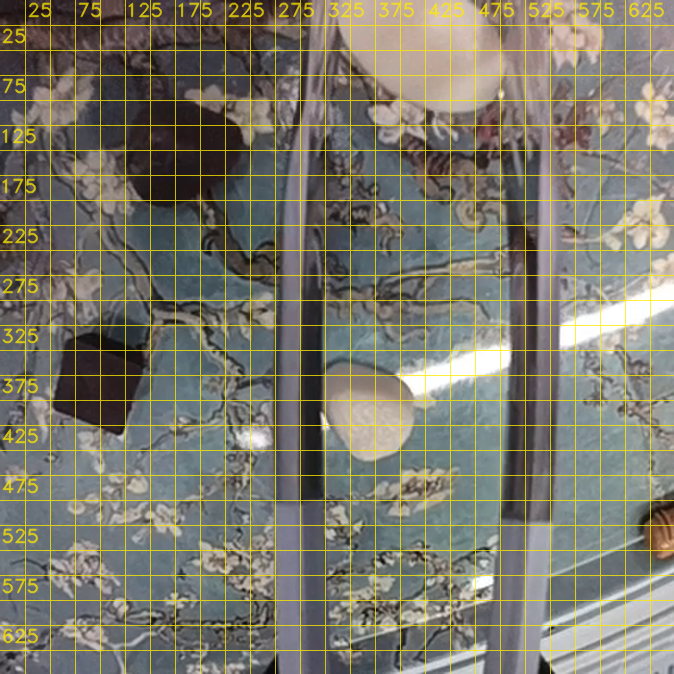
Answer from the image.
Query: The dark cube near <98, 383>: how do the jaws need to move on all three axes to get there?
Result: Left: 3.9 inches, up: 0.8 inches, forward: 3.1 inches.
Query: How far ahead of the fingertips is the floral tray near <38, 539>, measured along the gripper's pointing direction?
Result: 3.4 inches.
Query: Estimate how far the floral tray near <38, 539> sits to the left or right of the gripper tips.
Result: Left: 6.2 inches.
